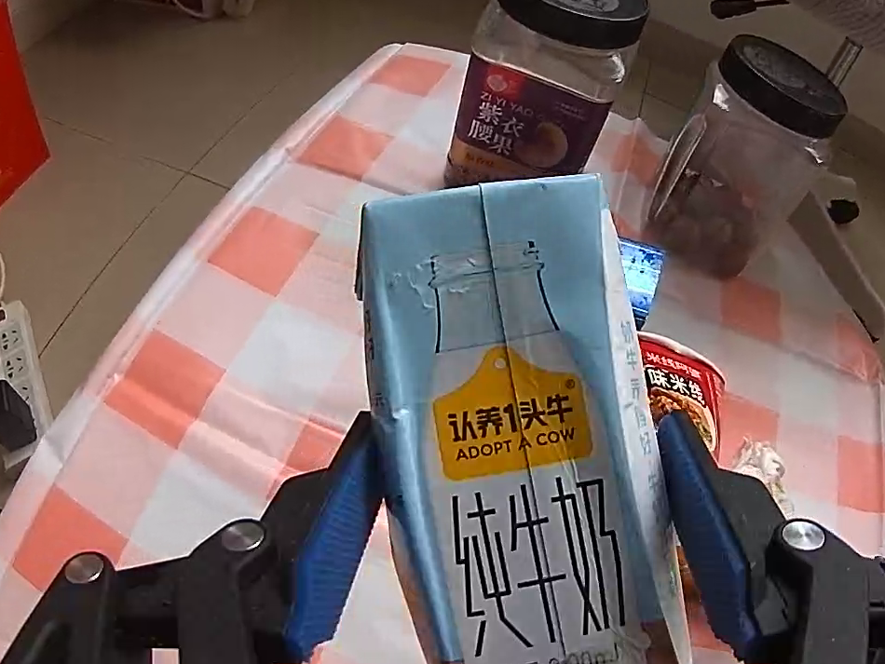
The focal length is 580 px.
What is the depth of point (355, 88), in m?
0.47
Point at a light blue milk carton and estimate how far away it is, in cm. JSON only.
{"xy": [533, 543], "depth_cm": 9.6}
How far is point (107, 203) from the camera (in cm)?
64.1
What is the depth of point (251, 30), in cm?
95.3
